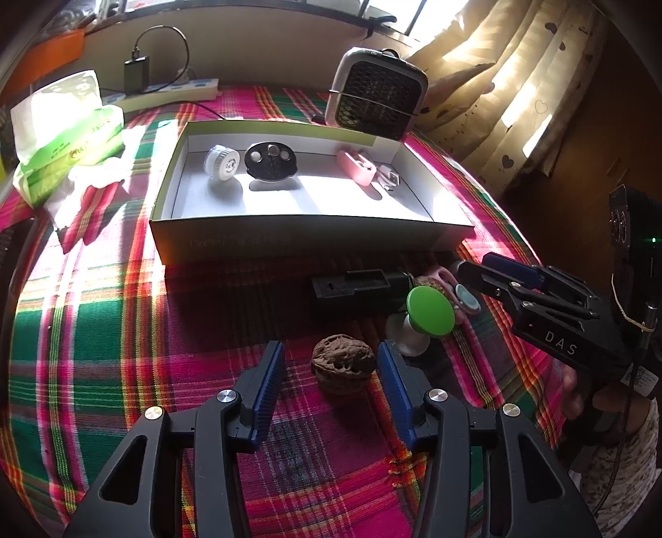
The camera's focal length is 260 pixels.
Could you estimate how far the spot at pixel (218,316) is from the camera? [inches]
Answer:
5.1 inches
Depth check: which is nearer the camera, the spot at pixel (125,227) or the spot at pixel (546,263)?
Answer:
the spot at pixel (125,227)
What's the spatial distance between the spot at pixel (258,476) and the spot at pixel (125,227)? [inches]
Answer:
7.1 inches
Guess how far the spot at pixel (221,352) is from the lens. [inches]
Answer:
4.7 inches
